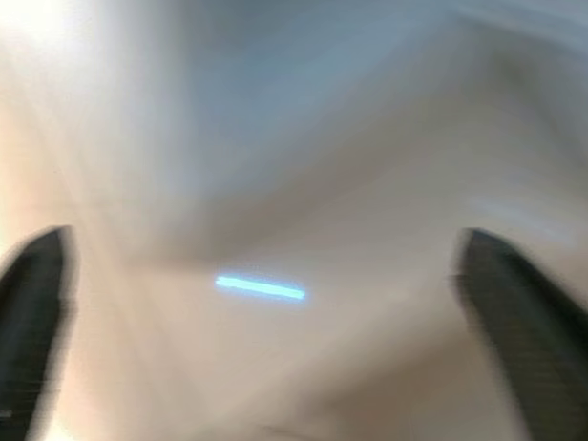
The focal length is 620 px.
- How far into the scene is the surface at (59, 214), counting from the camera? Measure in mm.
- Around 460 millimeters.
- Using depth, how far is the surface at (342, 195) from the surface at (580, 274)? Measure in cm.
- Around 16.9 centimeters.
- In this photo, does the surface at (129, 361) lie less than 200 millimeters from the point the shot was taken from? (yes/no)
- No.
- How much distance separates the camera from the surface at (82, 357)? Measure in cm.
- Around 38.8 centimeters.
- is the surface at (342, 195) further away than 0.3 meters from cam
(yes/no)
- Yes.
